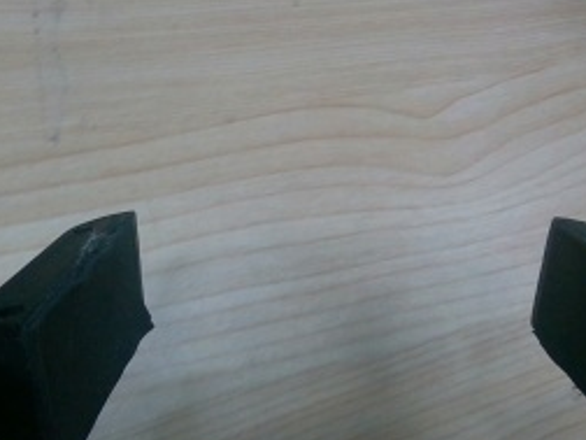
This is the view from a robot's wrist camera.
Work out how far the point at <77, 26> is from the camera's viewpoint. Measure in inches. 7.4 inches.
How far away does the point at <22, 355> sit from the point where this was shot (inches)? 2.5 inches.
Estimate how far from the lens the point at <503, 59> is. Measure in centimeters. 19.5 centimeters.
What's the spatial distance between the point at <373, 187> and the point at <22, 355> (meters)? 0.113 meters.
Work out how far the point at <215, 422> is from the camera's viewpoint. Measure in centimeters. 11.5 centimeters.
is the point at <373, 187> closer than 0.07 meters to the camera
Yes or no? No.
